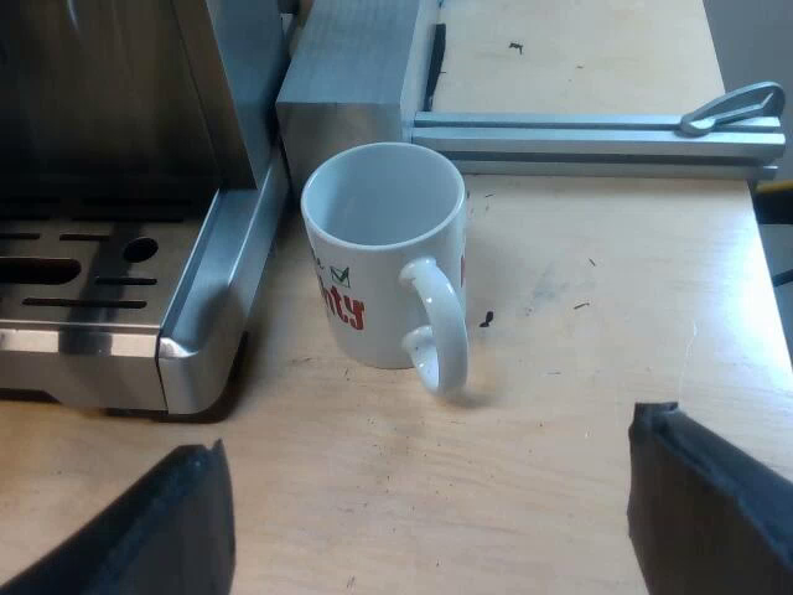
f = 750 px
(1) The espresso machine seen at [144, 191] is fixed in place; which horizontal direction should the white mug be shifted to reach it?
(1) right (2) left
Solution: 2
(2) Based on the photo, is the white mug narrow enough to grip with fingers that open to 17 centimeters?
(1) Yes (2) No
Solution: 1
